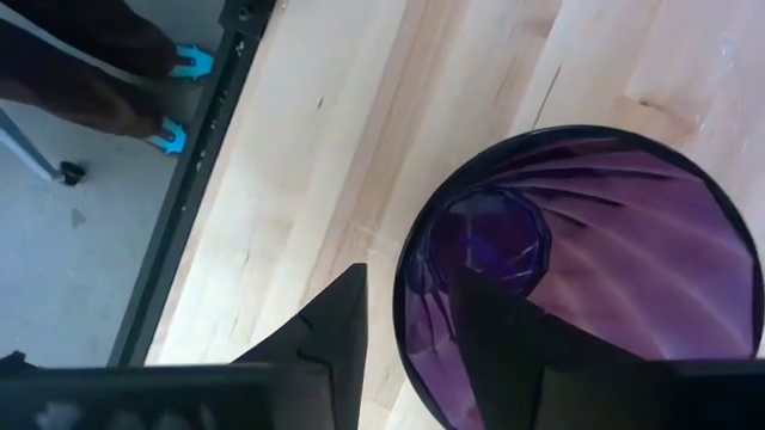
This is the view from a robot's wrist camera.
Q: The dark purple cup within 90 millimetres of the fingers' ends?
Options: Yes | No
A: Yes
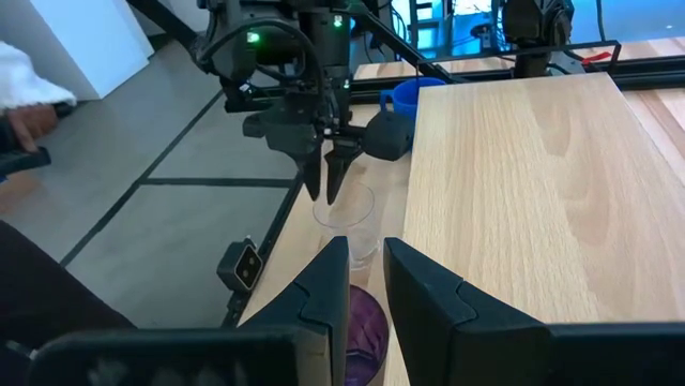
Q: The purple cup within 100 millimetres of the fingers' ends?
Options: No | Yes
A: No
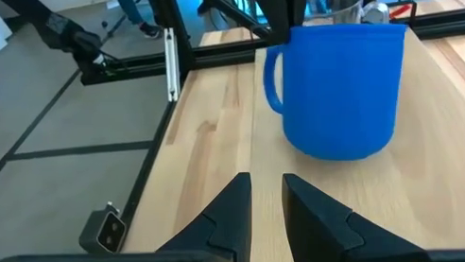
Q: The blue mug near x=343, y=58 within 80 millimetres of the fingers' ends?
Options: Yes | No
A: No
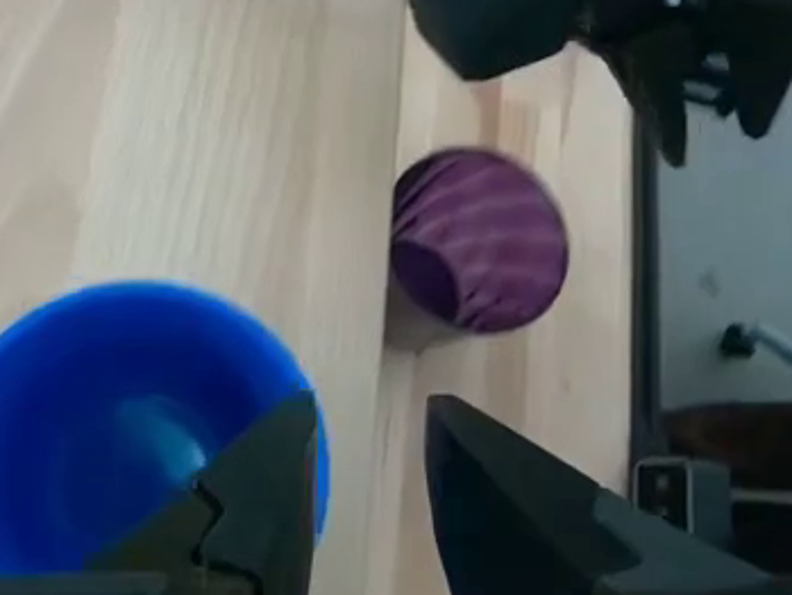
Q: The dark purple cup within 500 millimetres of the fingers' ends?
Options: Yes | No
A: Yes
